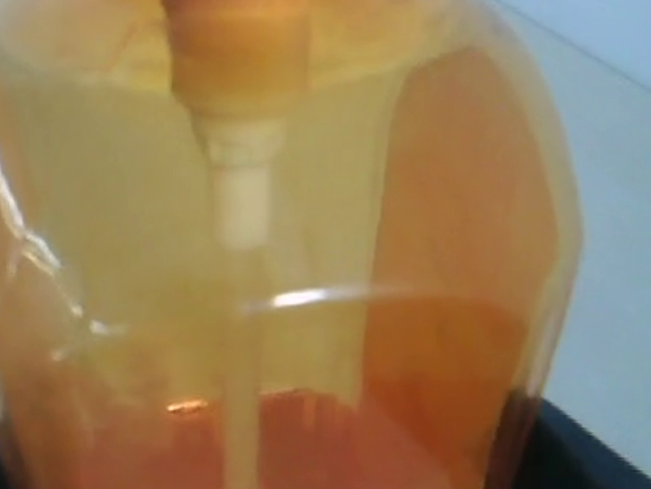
> Range to pixel (566, 152)? Give it in cm. Reply in plain English.
Somewhere near 48.1 centimeters.
> Which object lies further away from the lens, pixel (639, 229) or pixel (584, 10)? Reply in plain English.
I'd go with pixel (584, 10).
> From the camera, how far is pixel (599, 202)? Give it in cm. Reply in plain English.
Somewhere near 44.3 centimeters.
> Next, the distance between pixel (584, 10) and pixel (612, 415). Give it in cm. Reply in plain English.
I get 40.1 centimeters.
> please estimate depth for pixel (612, 415)
Give it in cm. Reply in plain English.
31.8 centimeters, roughly.
> Compute the depth of pixel (636, 376) in camera coordinates. Give it in cm. Reply in plain English.
Roughly 33.7 centimeters from the viewpoint.
> How much distance separates the camera from pixel (617, 262)? Give it in cm. Reply in plain English.
Looks like 40.0 centimeters.
